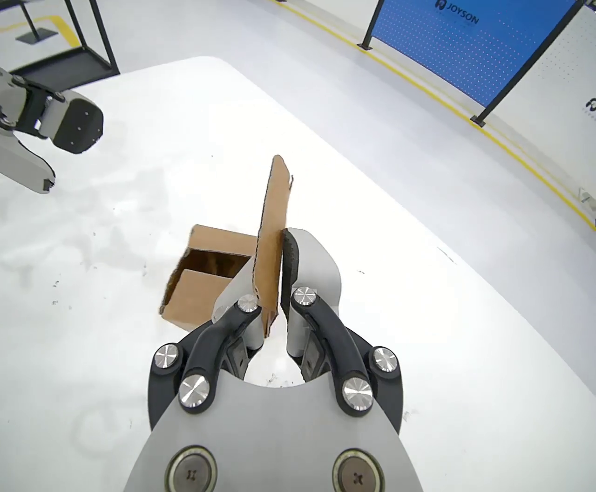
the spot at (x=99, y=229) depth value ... 262 mm.
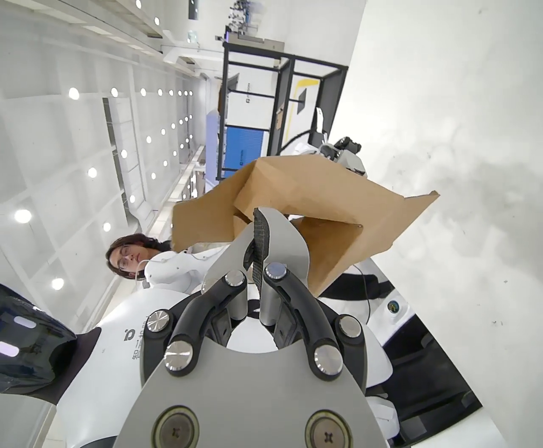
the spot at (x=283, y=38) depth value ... 3535 mm.
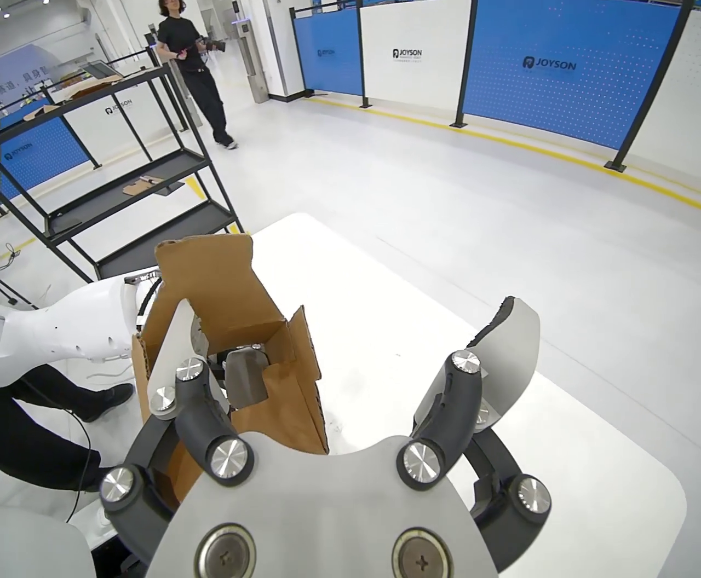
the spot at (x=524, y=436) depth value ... 368 mm.
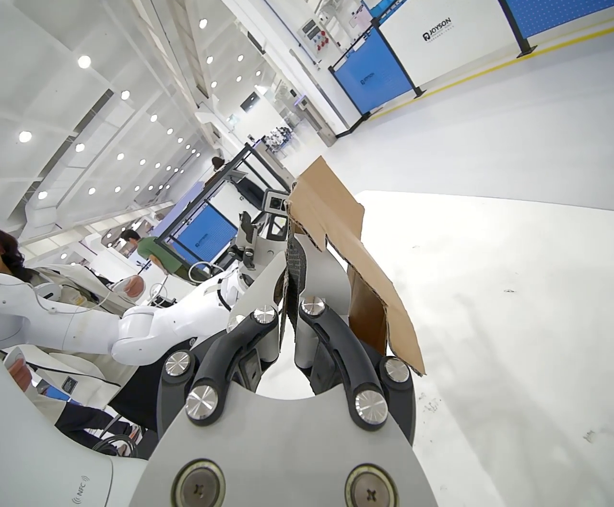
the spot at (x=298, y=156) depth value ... 5094 mm.
